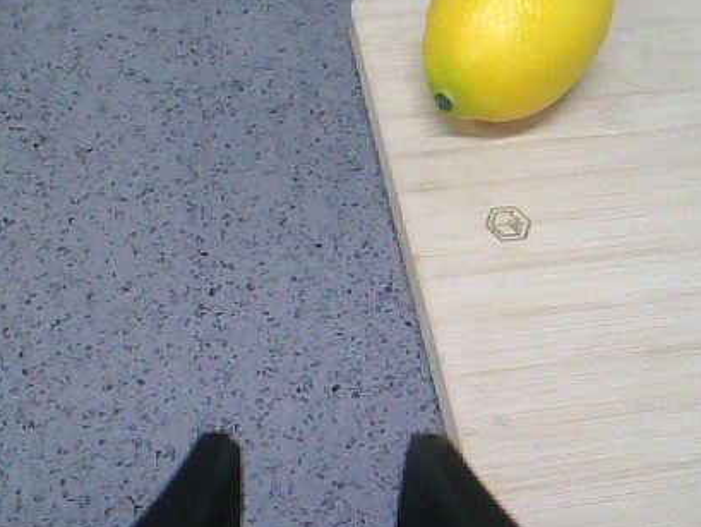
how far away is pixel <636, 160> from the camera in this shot approximately 35.4 centimetres
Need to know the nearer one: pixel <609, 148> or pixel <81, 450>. pixel <81, 450>
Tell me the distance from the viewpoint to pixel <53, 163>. approximately 35.8 centimetres
